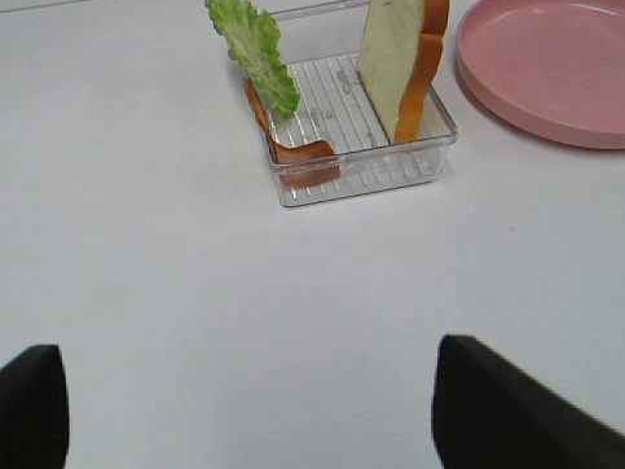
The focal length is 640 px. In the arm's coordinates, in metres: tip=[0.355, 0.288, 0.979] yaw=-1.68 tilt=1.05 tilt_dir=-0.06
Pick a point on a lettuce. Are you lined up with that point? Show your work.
Lettuce: pixel (255, 51)
Spot straight below the gripper: below the picture
Gap right in the picture ≈ -0.003 m
Gap up in the picture ≈ 0.392 m
Picture right, in the arm's axes = (cos(yaw), sin(yaw)) = (cos(-1.68), sin(-1.68)) = (-0.109, -0.994)
Picture up, in the arm's axes = (-sin(yaw), cos(yaw)) = (0.994, -0.109)
Move = gap right · picture right + gap up · picture up = -0.003 · (-0.109, -0.994) + 0.392 · (0.994, -0.109) = (0.390, -0.040) m
New position = tip + move = (0.355, 0.288) + (0.390, -0.040) = (0.745, 0.248) m
Distance to move = √(0.390² + (-0.040)²) = 0.392 m
Lined up (within 0.02 m)? 0.392 ≥ 0.02, so no
